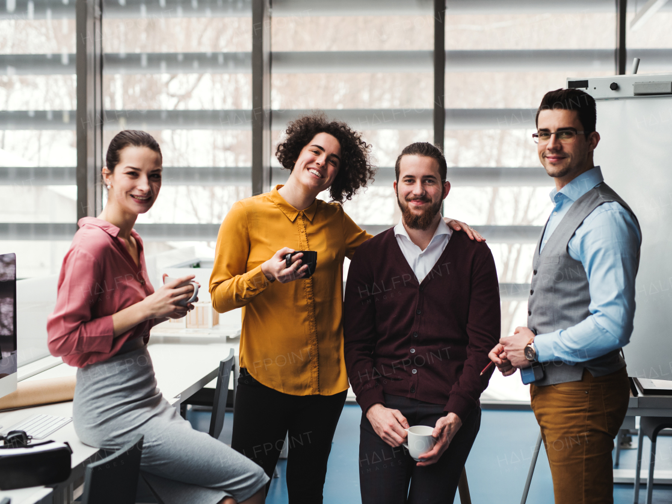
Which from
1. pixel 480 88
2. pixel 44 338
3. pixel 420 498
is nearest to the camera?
pixel 420 498

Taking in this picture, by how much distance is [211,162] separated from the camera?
4.42m

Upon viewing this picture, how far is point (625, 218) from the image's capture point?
1.43m

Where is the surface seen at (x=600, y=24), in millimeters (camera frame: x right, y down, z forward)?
(2041, -1759, 3973)

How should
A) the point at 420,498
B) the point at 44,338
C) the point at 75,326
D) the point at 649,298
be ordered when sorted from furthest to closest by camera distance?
1. the point at 44,338
2. the point at 649,298
3. the point at 420,498
4. the point at 75,326

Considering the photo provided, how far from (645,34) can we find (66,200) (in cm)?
487

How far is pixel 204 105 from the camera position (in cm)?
440

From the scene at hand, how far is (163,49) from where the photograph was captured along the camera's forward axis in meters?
4.40

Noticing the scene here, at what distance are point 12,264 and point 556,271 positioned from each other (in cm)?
179

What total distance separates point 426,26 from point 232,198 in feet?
6.83

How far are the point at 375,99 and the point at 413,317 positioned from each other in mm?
2920

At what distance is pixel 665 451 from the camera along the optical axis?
3.14m

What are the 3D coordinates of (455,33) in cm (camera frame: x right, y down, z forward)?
(94, -172, 409)

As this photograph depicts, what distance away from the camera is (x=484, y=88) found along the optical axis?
4109 millimetres

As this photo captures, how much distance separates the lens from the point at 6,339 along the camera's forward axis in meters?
1.82

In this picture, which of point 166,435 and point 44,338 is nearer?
point 166,435

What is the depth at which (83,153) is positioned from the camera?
4278 millimetres

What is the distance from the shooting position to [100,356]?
138 centimetres

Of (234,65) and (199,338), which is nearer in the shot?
(199,338)

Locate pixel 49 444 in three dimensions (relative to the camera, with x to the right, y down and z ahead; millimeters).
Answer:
(-753, 505, 1404)

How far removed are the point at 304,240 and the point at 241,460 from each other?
2.32 ft

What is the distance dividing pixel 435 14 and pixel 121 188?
10.7 ft

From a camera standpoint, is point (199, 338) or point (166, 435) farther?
point (199, 338)
